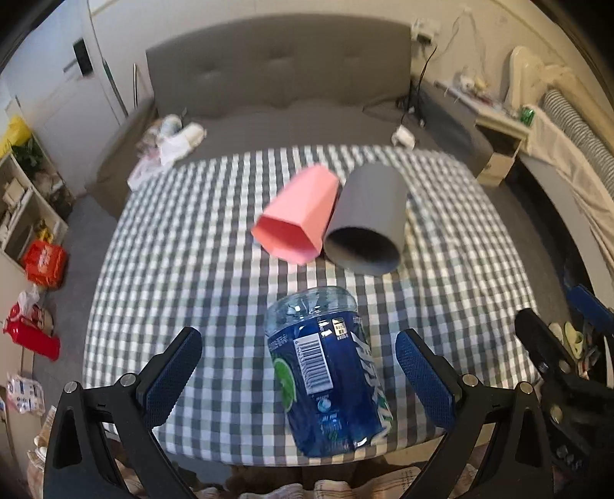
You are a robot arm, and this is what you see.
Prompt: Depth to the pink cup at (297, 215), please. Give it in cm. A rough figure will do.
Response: 19 cm

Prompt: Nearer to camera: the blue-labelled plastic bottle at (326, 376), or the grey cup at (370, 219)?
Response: the blue-labelled plastic bottle

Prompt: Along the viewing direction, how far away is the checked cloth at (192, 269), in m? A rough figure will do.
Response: 0.24 m

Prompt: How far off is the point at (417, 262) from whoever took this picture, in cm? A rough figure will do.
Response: 23 cm

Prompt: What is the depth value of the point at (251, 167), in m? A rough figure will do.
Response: 0.32 m

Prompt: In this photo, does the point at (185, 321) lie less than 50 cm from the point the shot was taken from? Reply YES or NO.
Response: YES

